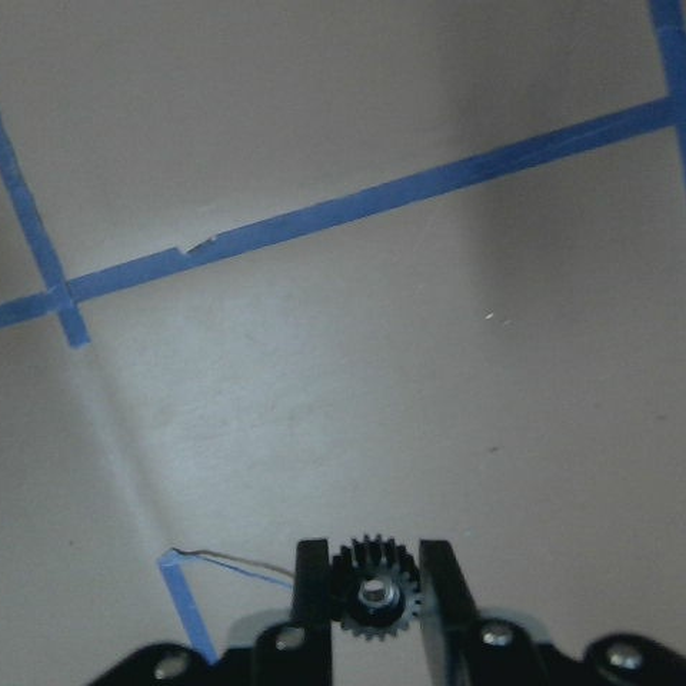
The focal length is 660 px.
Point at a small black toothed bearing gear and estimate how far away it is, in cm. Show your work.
Position in the image: (373, 570)
Edges: (376, 536), (376, 636)
Size in pixels = 636 - 536 = 100 px
Actual size: about 2.3 cm
Distance = focal length * actual size / size in pixels = 660 * 2.3 / 100 = 15.2 cm
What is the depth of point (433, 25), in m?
0.231
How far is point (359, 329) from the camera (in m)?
0.263
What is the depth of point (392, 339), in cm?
26.3
